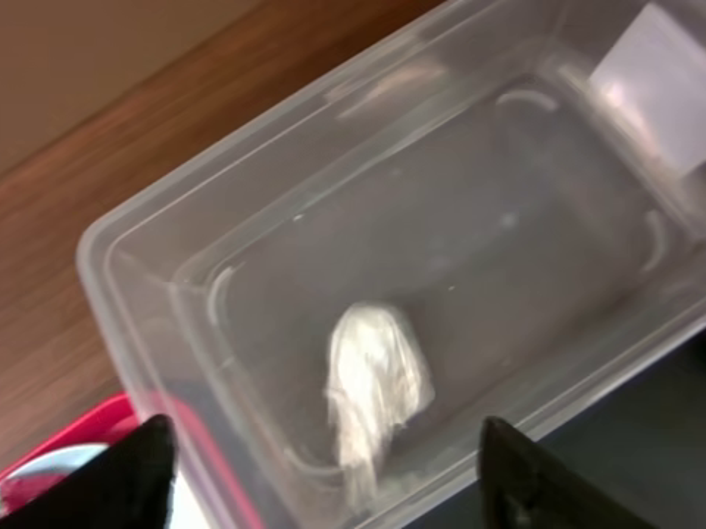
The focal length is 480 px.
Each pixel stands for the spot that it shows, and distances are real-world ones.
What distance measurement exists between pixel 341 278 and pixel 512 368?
118 millimetres

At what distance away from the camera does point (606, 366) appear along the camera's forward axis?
200 mm

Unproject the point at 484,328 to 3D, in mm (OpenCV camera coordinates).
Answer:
(81, 40, 300)

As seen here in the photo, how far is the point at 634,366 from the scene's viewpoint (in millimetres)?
198

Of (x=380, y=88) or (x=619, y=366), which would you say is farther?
(x=380, y=88)

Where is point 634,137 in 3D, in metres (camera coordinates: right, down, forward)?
(0.173, -0.079, 0.302)

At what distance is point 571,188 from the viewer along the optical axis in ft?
1.041

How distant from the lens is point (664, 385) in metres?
0.286

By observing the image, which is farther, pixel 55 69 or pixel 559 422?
pixel 55 69

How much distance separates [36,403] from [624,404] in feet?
1.219

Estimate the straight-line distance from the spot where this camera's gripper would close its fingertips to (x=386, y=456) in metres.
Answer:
0.203

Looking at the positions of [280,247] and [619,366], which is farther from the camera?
[280,247]

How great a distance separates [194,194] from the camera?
0.762 feet

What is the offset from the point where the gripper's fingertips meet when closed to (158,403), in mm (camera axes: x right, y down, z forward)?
(-78, 25, 106)

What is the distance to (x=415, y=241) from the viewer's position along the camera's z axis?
316mm

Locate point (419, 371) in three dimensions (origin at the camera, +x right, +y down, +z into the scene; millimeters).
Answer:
(38, 61, 274)

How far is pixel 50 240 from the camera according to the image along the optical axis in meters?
0.336

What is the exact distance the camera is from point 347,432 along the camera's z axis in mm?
283

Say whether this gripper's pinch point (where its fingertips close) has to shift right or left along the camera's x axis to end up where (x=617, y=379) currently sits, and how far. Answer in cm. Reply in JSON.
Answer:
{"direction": "right", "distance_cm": 11.2}

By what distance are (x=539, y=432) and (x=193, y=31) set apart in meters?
0.349

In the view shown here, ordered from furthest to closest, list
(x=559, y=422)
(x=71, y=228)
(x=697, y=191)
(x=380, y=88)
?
1. (x=71, y=228)
2. (x=697, y=191)
3. (x=380, y=88)
4. (x=559, y=422)

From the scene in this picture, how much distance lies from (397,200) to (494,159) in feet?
0.233

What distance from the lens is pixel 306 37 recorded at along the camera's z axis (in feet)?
1.197

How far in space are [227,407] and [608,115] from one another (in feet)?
0.993

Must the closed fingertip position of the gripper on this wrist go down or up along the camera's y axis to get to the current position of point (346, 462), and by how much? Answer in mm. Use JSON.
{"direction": "down", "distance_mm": 82}

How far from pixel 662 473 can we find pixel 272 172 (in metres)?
0.276

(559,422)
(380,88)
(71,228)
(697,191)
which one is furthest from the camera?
(71,228)
